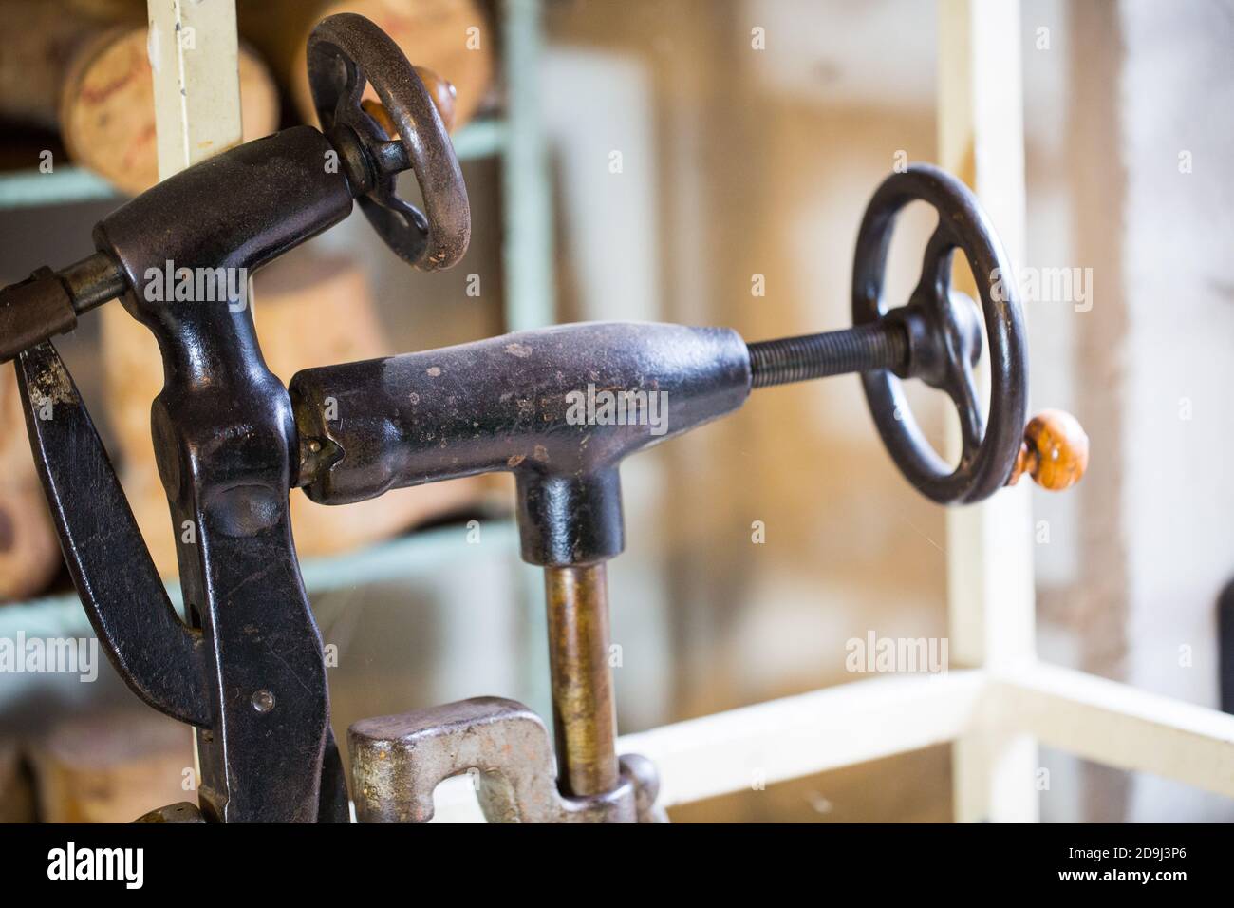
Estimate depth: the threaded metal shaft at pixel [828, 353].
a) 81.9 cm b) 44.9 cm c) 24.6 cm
a) 81.9 cm
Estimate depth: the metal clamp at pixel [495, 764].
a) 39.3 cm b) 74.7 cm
b) 74.7 cm
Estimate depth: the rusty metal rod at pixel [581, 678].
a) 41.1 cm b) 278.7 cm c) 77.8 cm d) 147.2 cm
c) 77.8 cm
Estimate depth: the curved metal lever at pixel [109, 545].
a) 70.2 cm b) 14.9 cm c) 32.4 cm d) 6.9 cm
a) 70.2 cm
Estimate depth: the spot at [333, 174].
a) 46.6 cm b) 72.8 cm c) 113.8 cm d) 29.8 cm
b) 72.8 cm
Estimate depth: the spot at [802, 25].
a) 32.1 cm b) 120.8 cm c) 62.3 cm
b) 120.8 cm
